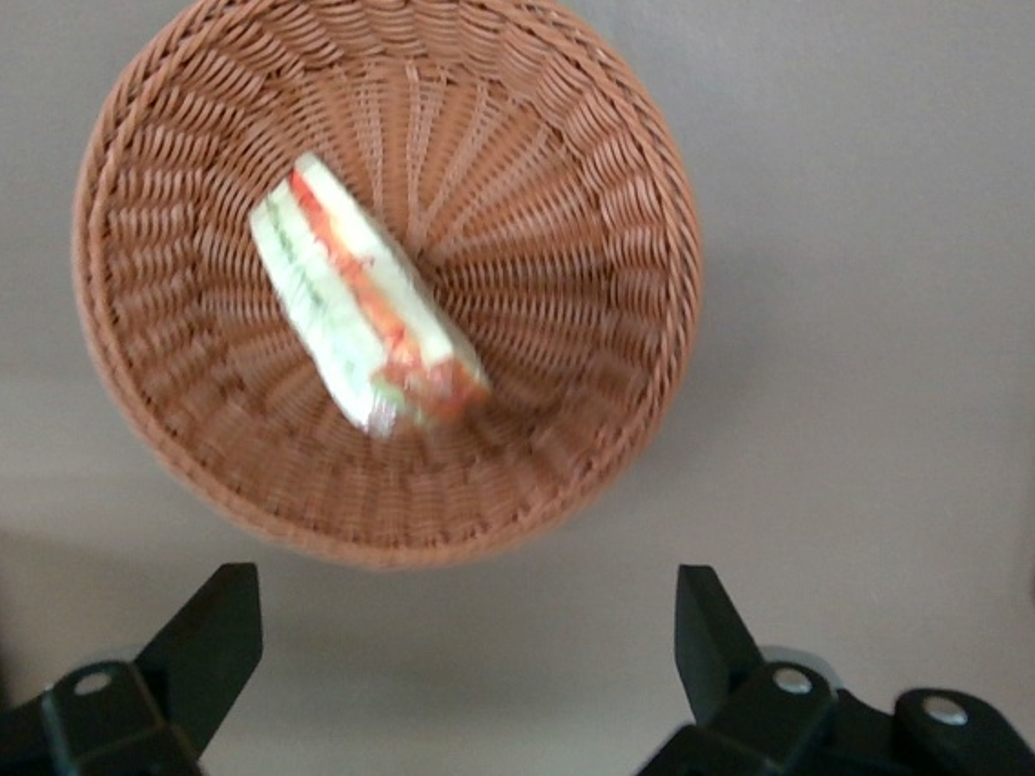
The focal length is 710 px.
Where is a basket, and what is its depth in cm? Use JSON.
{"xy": [467, 106], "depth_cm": 35.0}
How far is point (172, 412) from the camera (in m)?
0.356
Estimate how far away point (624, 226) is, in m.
0.354
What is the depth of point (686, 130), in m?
0.361
